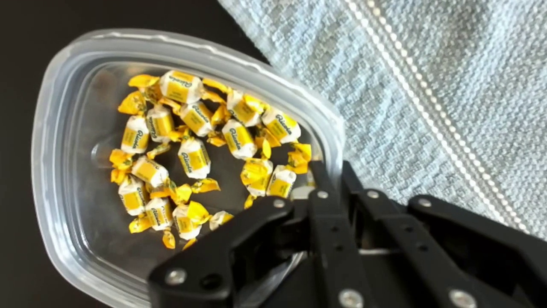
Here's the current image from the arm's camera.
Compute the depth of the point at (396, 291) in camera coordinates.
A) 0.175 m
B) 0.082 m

B

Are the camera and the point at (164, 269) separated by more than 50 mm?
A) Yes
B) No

A

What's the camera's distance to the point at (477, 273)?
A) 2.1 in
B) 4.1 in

B

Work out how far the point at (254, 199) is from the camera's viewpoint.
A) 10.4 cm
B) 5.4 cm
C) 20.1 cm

C

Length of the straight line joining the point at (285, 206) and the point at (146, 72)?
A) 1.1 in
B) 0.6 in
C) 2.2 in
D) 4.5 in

D

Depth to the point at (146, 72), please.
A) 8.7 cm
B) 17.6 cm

B

